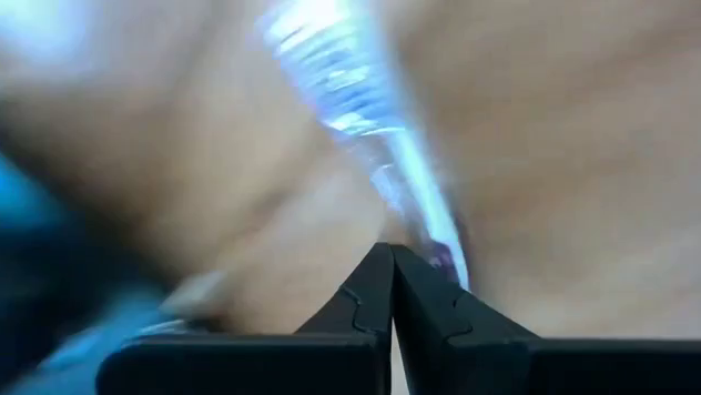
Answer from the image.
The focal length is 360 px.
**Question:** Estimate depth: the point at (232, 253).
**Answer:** 4.8 inches.

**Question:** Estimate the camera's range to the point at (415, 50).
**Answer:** 3.1 inches.

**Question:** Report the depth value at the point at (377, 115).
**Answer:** 3.4 inches.

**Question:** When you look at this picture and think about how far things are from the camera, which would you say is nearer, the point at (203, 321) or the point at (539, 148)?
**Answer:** The point at (539, 148).

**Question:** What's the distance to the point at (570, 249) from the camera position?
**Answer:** 3.5 inches.

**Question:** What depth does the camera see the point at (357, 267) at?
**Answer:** 3.4 inches.

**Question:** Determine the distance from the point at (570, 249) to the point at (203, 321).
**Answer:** 5.1 inches.

